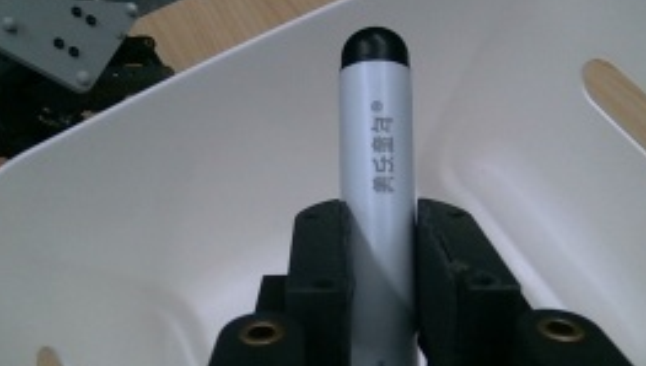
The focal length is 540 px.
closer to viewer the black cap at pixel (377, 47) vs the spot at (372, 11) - the black cap at pixel (377, 47)
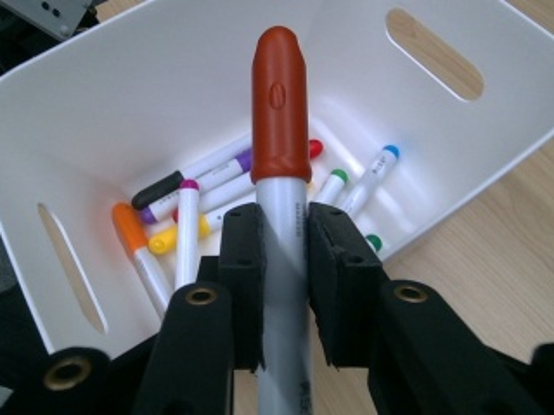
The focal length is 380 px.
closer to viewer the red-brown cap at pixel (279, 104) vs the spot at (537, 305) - the red-brown cap at pixel (279, 104)
